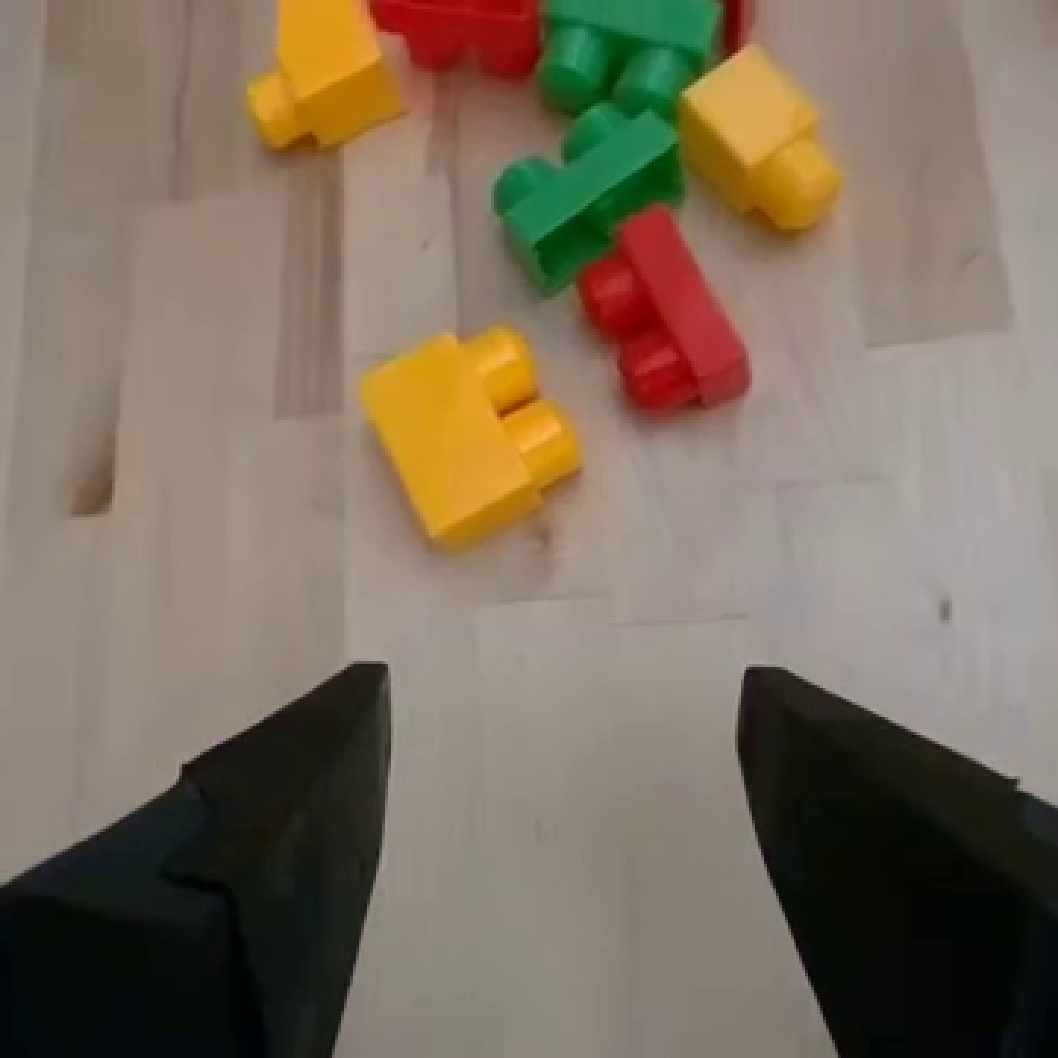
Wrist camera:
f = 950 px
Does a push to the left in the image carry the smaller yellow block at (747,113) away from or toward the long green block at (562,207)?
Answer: toward
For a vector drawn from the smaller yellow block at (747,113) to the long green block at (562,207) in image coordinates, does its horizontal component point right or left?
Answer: left
